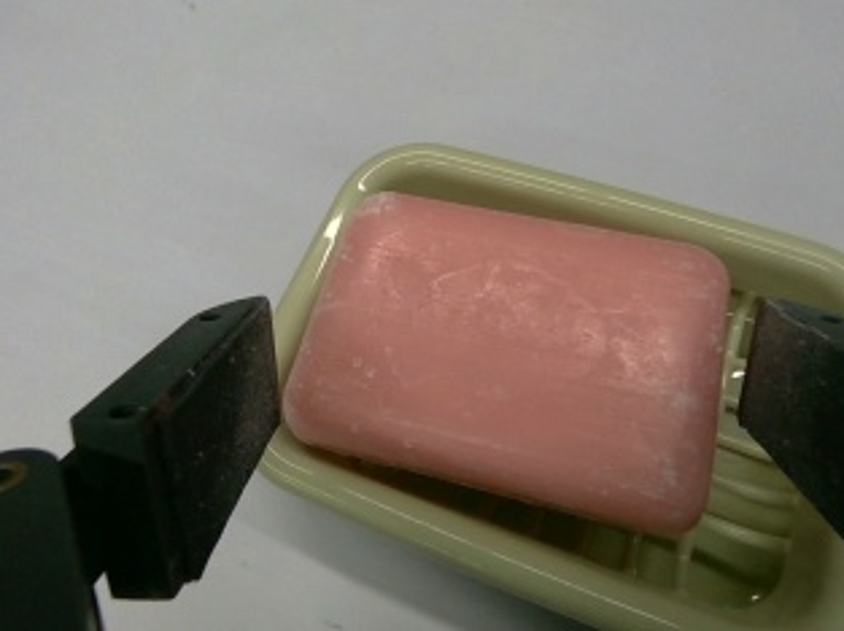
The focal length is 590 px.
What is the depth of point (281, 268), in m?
0.168
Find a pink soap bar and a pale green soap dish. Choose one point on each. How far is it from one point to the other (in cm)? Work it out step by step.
Pink soap bar: at (510, 359), depth ≈ 10.4 cm
Pale green soap dish: at (761, 570), depth ≈ 11.4 cm
Gap in the image plane ≈ 6.5 cm
Depth gap = 11.4 - 10.4 = 1.0 cm
Straight-line distance = √(gap in the image plane² + depth gap²) = √(6.5² + 1.0²) = 6.6 cm
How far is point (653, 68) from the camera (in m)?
0.183
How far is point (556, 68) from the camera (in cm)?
18.7
